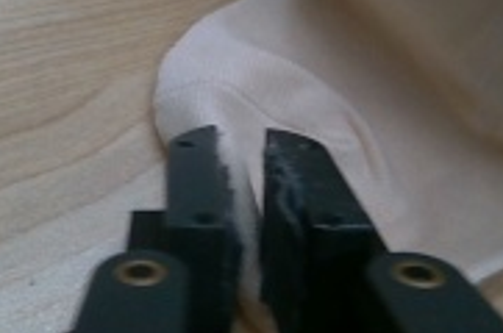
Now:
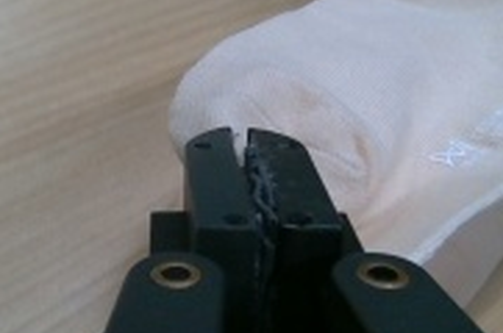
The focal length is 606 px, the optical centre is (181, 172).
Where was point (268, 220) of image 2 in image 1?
on the gripper
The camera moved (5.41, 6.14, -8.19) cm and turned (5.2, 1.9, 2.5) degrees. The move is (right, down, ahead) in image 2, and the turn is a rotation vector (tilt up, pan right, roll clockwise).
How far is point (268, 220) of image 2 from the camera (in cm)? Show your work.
Same point in image 1: it moves with the camera, so can't triangulate
Depth ~ 8.4 cm
